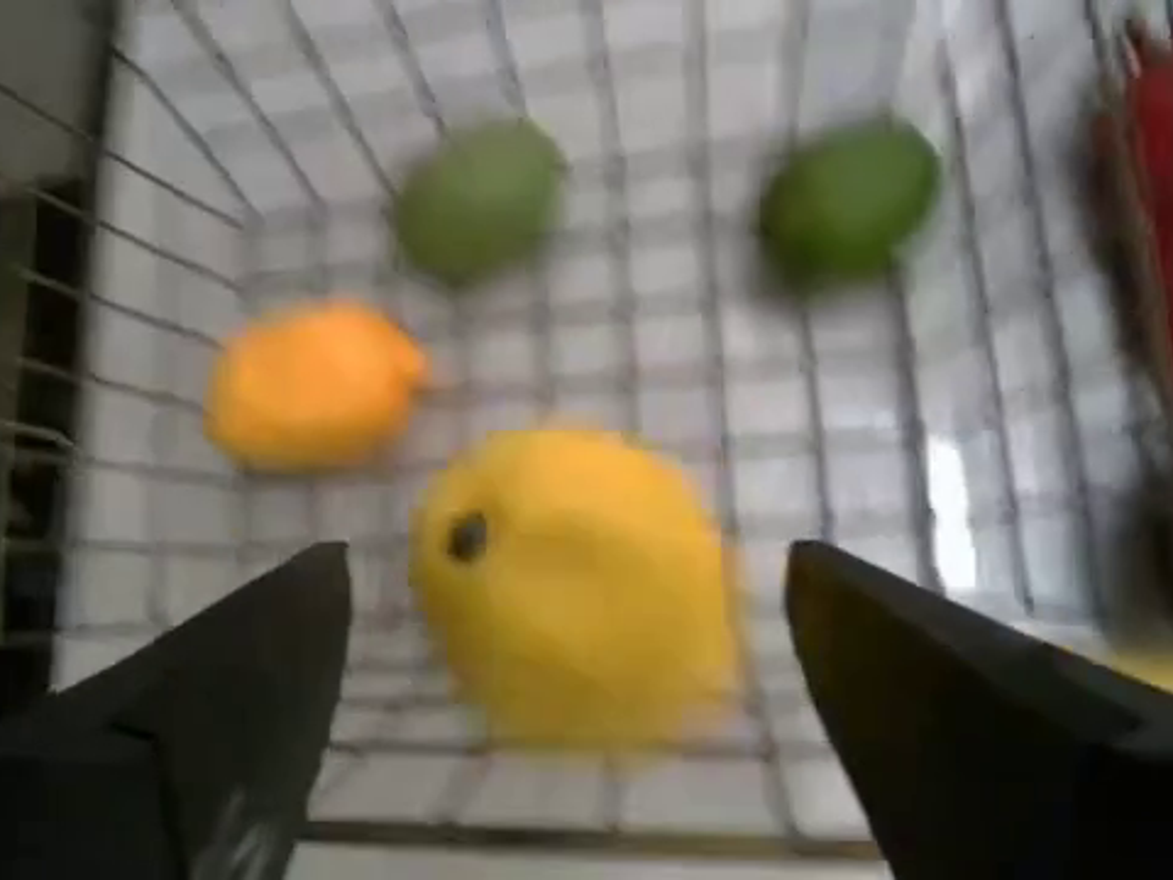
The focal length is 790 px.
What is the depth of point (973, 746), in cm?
7.0
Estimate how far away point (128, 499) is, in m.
0.305
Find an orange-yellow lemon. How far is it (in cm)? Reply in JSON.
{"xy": [316, 385], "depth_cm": 22.7}
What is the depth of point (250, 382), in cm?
22.9
